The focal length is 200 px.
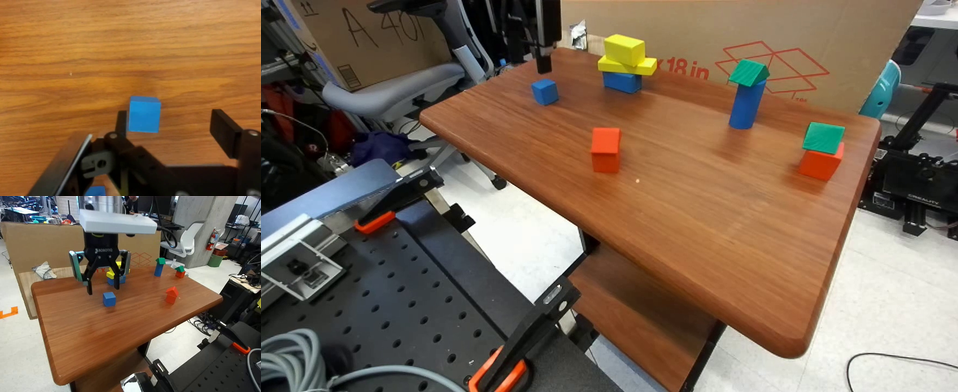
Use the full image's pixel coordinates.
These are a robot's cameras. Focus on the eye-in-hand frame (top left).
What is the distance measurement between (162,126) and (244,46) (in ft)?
0.402

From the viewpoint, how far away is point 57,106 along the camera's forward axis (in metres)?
0.228

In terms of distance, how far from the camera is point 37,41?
0.215 m

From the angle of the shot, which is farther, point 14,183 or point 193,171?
point 14,183

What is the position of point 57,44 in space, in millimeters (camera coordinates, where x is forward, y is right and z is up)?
(214, -77, 56)

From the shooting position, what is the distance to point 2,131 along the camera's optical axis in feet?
0.776

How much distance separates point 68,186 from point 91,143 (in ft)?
0.116

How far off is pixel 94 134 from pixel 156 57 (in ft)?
0.368

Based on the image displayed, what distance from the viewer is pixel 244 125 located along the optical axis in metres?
0.223

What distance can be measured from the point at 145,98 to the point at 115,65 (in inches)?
1.88

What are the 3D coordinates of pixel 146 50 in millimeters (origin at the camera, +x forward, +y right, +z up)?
(211, 17, 50)

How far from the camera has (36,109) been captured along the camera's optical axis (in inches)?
9.03

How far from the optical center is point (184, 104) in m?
0.221

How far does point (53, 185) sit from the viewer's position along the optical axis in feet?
0.271

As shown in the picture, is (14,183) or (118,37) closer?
(118,37)

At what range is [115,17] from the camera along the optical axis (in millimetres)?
206

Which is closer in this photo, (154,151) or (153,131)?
(153,131)
